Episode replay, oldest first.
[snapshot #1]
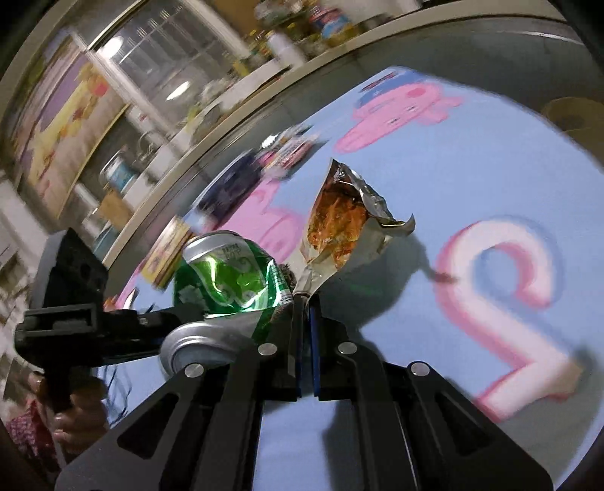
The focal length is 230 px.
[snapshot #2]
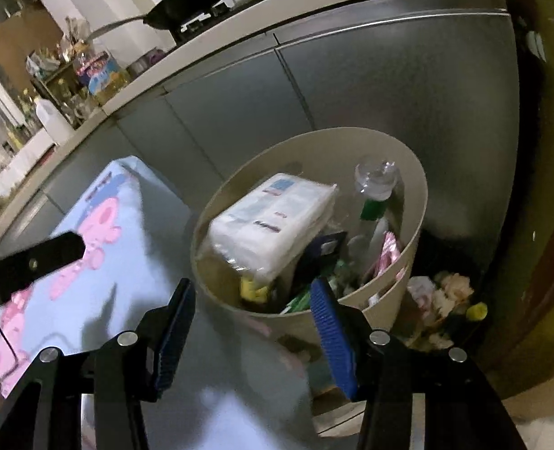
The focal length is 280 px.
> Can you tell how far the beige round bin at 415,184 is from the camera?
21.2 centimetres
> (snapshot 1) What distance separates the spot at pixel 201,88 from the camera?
108.8 centimetres
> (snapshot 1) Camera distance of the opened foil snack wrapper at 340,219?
11.9 centimetres
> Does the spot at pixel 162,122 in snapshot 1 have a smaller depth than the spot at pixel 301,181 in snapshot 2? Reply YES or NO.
NO
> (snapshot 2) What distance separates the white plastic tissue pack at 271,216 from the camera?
20.4 centimetres
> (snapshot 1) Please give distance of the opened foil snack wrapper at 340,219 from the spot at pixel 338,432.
10.9 centimetres
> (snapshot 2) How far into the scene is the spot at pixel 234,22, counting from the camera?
36.0 centimetres
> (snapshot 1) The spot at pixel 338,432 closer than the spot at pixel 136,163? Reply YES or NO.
YES
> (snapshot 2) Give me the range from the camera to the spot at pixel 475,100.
28.2 centimetres
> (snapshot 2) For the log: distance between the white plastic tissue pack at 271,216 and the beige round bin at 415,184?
12.4 centimetres
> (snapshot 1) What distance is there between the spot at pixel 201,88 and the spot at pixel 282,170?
130.8 centimetres
